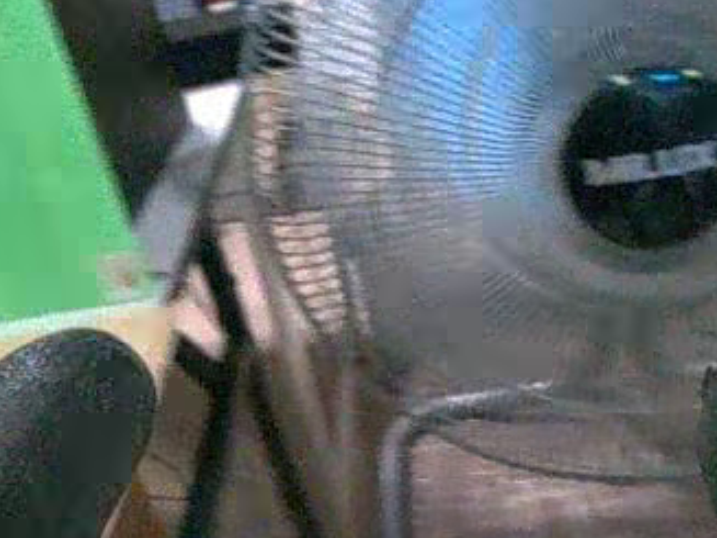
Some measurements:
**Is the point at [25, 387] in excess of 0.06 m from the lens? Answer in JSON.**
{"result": true}

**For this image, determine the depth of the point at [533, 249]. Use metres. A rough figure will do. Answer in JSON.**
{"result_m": 0.46}

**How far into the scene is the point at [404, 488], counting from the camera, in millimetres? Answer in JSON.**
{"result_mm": 657}

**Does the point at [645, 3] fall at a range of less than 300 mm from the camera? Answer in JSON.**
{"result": false}

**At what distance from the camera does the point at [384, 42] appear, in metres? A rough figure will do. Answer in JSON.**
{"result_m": 0.44}

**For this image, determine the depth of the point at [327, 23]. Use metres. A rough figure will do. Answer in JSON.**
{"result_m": 0.44}

